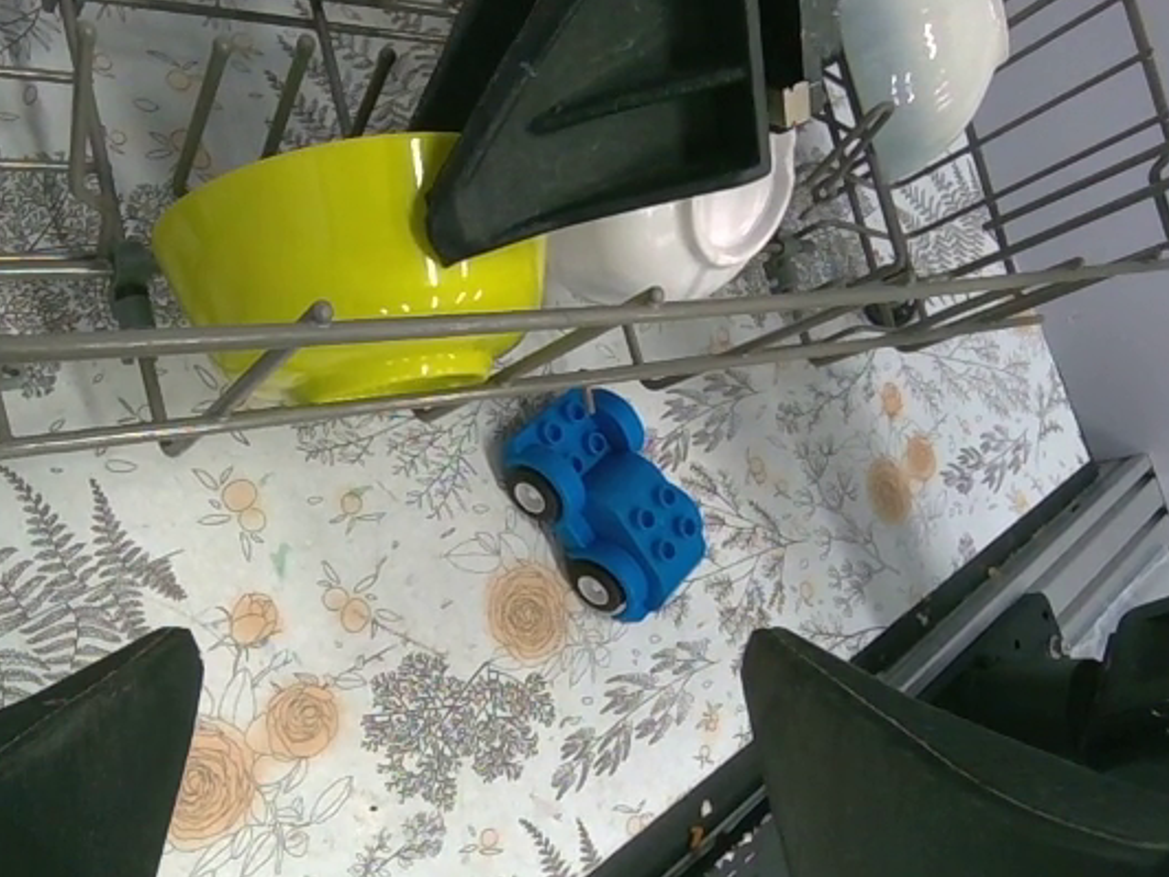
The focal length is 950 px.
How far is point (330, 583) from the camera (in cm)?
34.8
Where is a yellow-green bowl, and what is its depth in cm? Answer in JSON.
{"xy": [295, 234], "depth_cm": 22.1}
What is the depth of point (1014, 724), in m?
0.491
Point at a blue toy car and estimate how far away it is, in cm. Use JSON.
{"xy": [625, 519], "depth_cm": 37.9}
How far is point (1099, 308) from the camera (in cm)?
69.7
